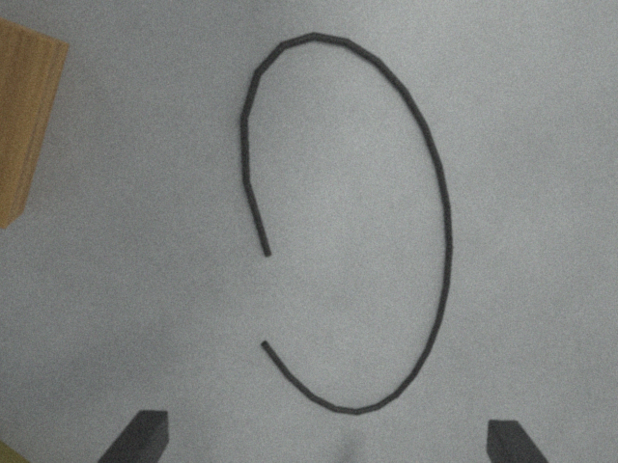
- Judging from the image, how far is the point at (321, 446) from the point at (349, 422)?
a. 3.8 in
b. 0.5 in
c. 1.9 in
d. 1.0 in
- d.
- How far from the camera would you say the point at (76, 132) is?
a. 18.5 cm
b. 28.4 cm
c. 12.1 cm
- b.
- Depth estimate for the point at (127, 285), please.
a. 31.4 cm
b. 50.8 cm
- a.
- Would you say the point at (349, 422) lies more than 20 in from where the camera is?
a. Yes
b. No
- b.
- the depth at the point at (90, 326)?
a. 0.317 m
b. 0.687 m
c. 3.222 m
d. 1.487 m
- a.
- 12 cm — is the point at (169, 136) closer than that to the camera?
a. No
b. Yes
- a.
